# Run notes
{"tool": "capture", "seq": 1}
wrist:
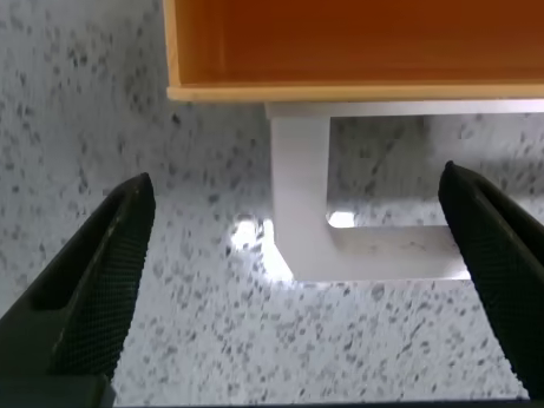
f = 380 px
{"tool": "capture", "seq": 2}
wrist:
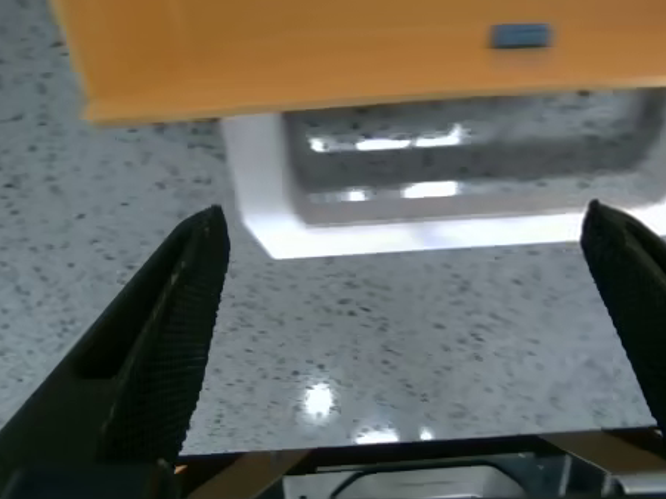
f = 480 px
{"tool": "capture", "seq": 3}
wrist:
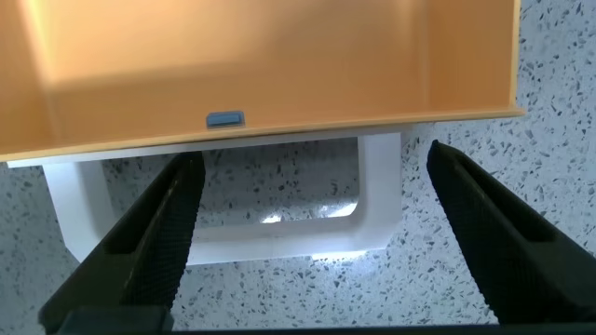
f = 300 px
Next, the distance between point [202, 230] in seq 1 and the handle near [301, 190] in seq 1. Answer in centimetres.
About 5.2 centimetres
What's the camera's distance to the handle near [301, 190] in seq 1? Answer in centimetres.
About 11.2 centimetres
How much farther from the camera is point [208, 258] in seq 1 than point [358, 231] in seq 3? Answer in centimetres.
2.2 centimetres
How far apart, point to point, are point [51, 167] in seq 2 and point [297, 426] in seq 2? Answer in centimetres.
About 15.9 centimetres
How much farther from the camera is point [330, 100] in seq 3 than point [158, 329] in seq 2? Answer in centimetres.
6.6 centimetres
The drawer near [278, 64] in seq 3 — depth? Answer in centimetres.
About 14.6 centimetres
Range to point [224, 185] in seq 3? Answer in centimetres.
About 16.5 centimetres
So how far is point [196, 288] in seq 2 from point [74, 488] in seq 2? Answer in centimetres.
About 4.5 centimetres
